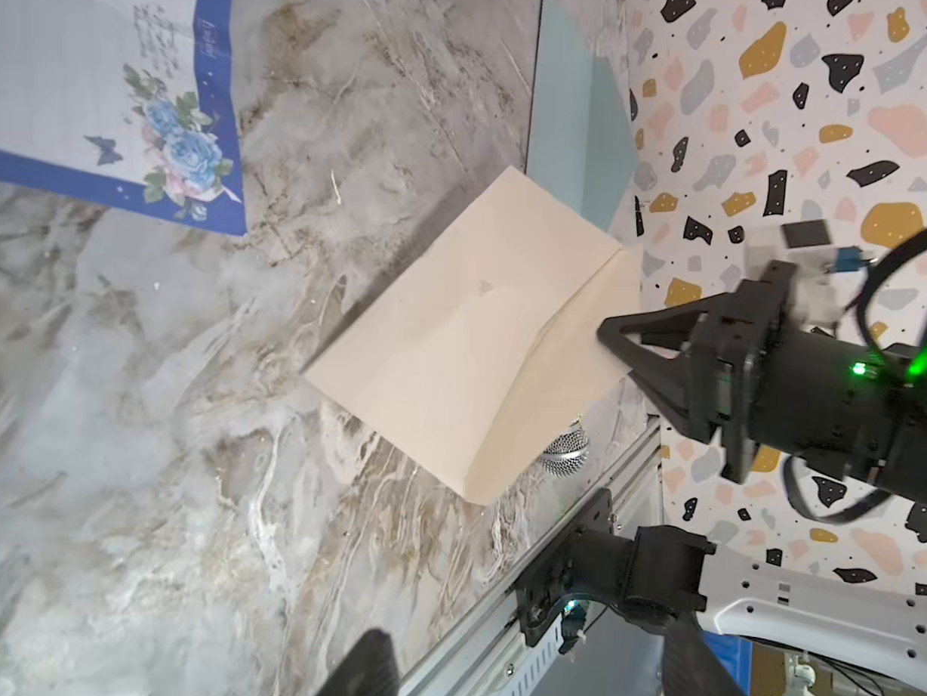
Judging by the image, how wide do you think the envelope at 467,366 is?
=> Roughly 0.137 metres.
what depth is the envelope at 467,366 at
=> Roughly 0.305 metres.
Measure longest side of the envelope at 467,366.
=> Roughly 0.201 metres.
